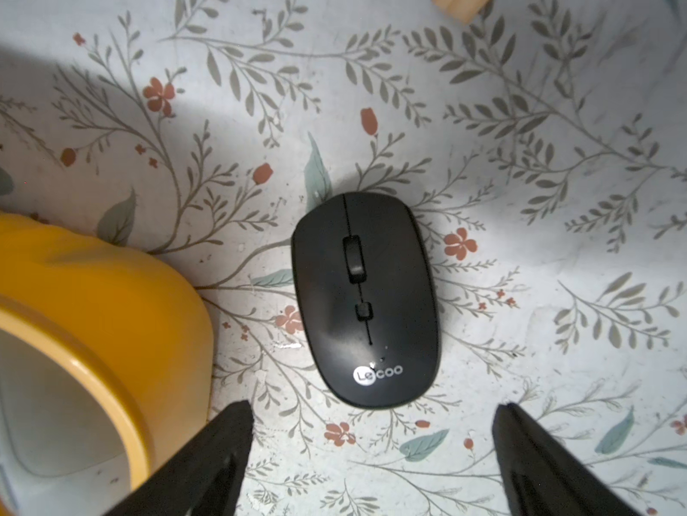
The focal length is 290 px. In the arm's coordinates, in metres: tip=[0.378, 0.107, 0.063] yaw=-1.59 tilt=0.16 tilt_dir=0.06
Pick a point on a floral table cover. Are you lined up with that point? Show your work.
Floral table cover: at (578, 214)
Spot straight below the gripper: (379, 353)
Gap right in the picture ≈ 0.090 m
Gap up in the picture ≈ 0.053 m
Picture right, in the arm's axes = (cos(yaw), sin(yaw)) = (cos(-1.59), sin(-1.59)) = (-0.019, -1.000)
Picture up, in the arm's axes = (-sin(yaw), cos(yaw)) = (1.000, -0.019)
Move = gap right * picture right + gap up * picture up = 0.090 * (-0.019, -1.000) + 0.053 * (1.000, -0.019) = (0.051, -0.091) m
Target = tip + move = (0.378, 0.107) + (0.051, -0.091) = (0.429, 0.016) m
Length of the move = sqrt(0.051^2 + (-0.091)^2) = 0.104 m
Lined up (within 0.02 m)? 0.104 >= 0.02, so no
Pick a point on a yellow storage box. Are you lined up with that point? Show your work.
Yellow storage box: at (123, 308)
Spot straight below the gripper: (379, 353)
Gap right in the picture ≈ -0.093 m
Gap up in the picture ≈ 0.026 m
Picture right, in the arm's axes = (cos(yaw), sin(yaw)) = (cos(-1.59), sin(-1.59)) = (-0.019, -1.000)
Picture up, in the arm's axes = (-sin(yaw), cos(yaw)) = (1.000, -0.019)
Move = gap right * picture right + gap up * picture up = -0.093 * (-0.019, -1.000) + 0.026 * (1.000, -0.019) = (0.028, 0.093) m
Target = tip + move = (0.378, 0.107) + (0.028, 0.093) = (0.406, 0.200) m
Length of the move = sqrt(0.028^2 + 0.093^2) = 0.097 m
Lined up (within 0.02 m)? 0.097 >= 0.02, so no
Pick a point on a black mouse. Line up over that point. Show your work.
Black mouse: at (364, 299)
Spot straight below the gripper: (379, 353)
Gap right in the picture ≈ -0.006 m
Gap up in the picture ≈ 0.021 m
Picture right, in the arm's axes = (cos(yaw), sin(yaw)) = (cos(-1.59), sin(-1.59)) = (-0.019, -1.000)
Picture up, in the arm's axes = (-sin(yaw), cos(yaw)) = (1.000, -0.019)
Move = gap right * picture right + gap up * picture up = -0.006 * (-0.019, -1.000) + 0.021 * (1.000, -0.019) = (0.021, 0.006) m
Target = tip + move = (0.378, 0.107) + (0.021, 0.006) = (0.399, 0.113) m
Length of the move = sqrt(0.021^2 + 0.006^2) = 0.022 m
Lined up to begin with (within 0.02 m)? 0.022 >= 0.02, so no
